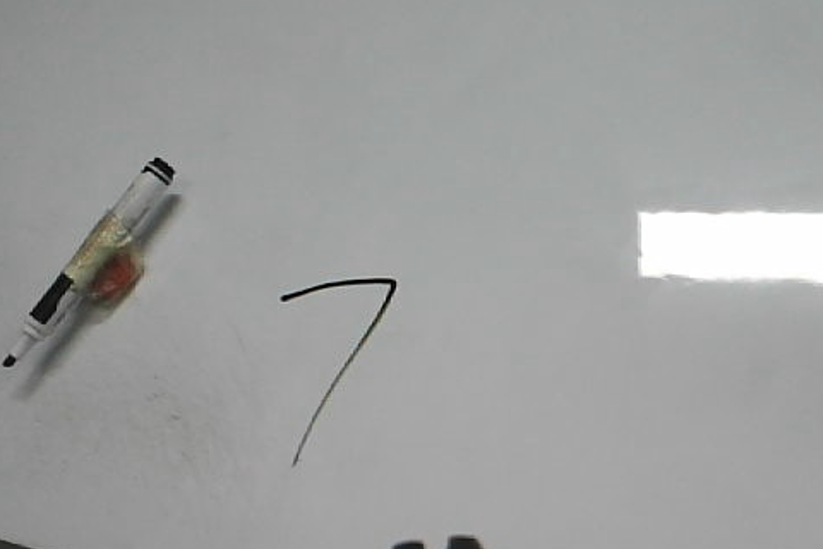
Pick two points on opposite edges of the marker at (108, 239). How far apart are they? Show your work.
Real span ≈ 14.0 cm
Edges: (3, 366), (169, 166)
Apparent span = √((169 - 3)² + (366 - 166)²) = 260 px
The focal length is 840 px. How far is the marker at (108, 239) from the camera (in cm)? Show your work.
Depth = focal length · real span / apparent span = 840 · 14.0 / 260 = 45.2 cm
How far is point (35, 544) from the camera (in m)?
0.42
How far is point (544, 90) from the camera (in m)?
0.42
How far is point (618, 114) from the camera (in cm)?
40.3
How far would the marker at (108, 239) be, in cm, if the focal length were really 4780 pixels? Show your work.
Depth = focal length · real span / apparent span = 4780 · 14.0 / 260 = 257.4 cm
